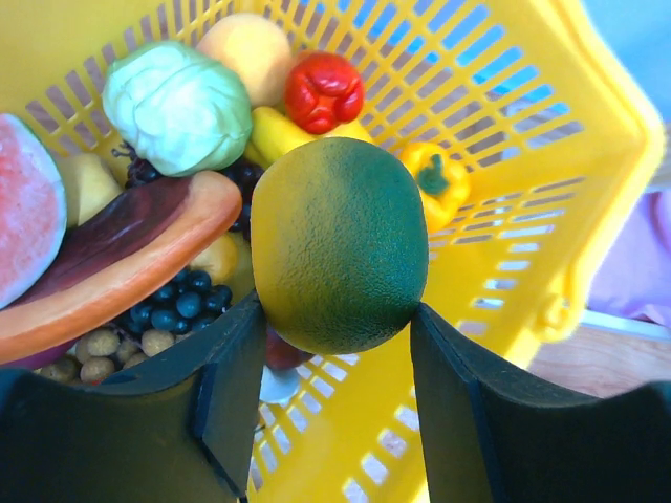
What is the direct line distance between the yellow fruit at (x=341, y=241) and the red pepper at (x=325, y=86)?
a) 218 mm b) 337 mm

a

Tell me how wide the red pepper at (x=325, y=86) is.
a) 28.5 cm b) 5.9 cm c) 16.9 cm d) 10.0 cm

b

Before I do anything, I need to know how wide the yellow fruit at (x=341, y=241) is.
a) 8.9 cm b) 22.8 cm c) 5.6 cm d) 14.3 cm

c

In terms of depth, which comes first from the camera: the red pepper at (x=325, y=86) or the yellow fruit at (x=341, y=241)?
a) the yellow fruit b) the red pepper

a

